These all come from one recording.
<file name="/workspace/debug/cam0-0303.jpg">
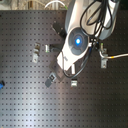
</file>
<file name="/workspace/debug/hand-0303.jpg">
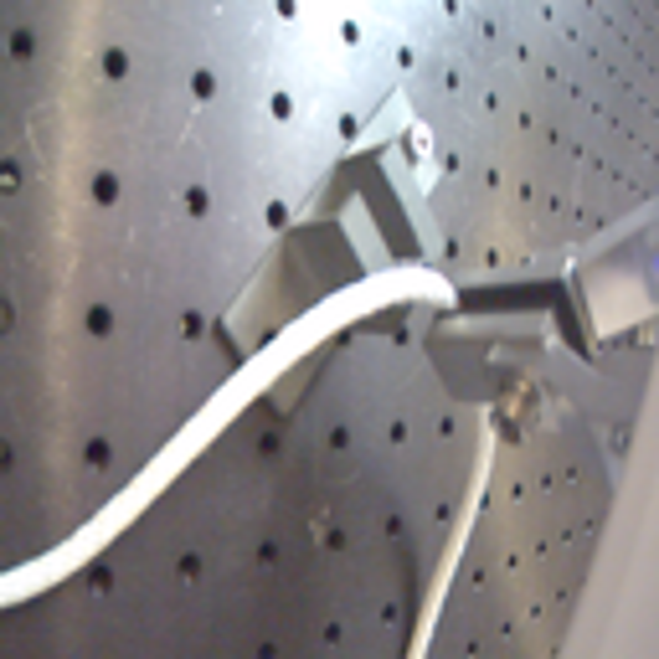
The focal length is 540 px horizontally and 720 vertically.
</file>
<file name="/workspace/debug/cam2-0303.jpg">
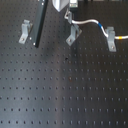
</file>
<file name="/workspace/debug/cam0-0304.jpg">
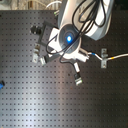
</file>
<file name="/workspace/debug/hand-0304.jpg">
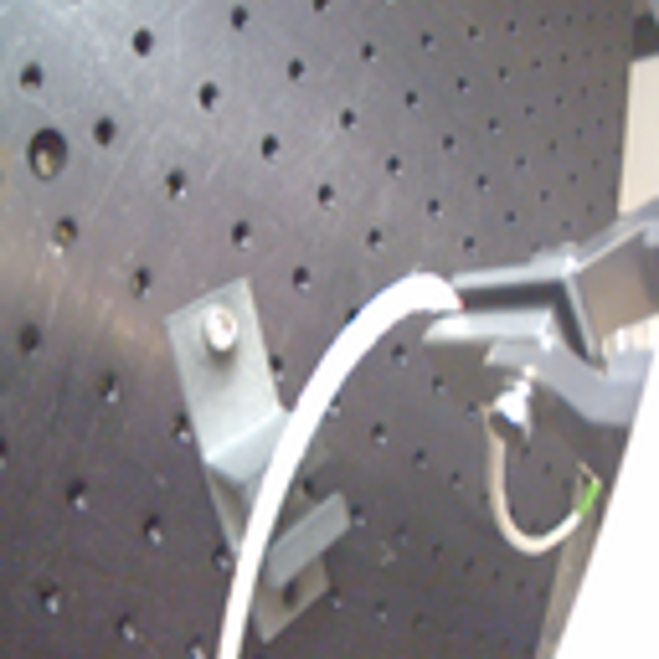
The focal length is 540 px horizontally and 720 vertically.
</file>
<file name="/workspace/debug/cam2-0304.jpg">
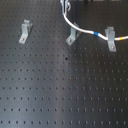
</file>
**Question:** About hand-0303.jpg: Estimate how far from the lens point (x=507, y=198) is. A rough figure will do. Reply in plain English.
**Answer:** The distance between the lens and point (x=507, y=198) is 220mm.

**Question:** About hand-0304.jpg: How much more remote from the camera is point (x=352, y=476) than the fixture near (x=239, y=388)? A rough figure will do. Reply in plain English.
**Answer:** The additional distance from the camera to point (x=352, y=476), beyond the fixture near (x=239, y=388), is 31mm.

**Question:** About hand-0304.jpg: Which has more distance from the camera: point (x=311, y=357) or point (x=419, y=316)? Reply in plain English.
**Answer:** In terms of distance to the camera, between point (x=419, y=316) and point (x=311, y=357) the larger belongs to point (x=419, y=316).

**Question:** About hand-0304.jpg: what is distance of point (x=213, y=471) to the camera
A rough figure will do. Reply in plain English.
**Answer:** The camera depth at point (x=213, y=471) is 159mm.

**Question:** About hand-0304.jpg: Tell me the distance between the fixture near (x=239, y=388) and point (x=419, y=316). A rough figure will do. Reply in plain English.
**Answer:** The actual distance between the fixture near (x=239, y=388) and point (x=419, y=316) is close to 84mm.

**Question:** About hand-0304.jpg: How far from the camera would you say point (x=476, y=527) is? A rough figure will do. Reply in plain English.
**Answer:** The camera is separated from point (x=476, y=527) by 244mm.

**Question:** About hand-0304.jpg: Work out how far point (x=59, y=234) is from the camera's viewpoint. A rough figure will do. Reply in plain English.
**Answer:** From where the picture was taken, point (x=59, y=234) is about 142mm away.

